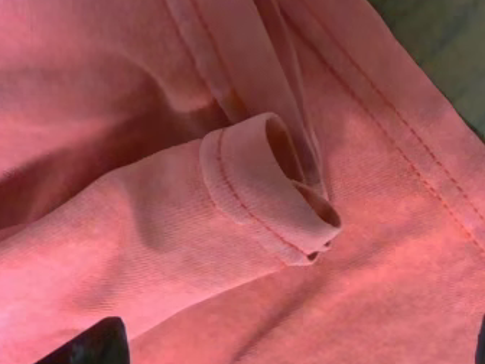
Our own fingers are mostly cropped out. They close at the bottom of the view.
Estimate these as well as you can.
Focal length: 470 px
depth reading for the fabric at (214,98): 0.123 metres.
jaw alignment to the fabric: 0.022 metres to the left, 0.040 metres up.
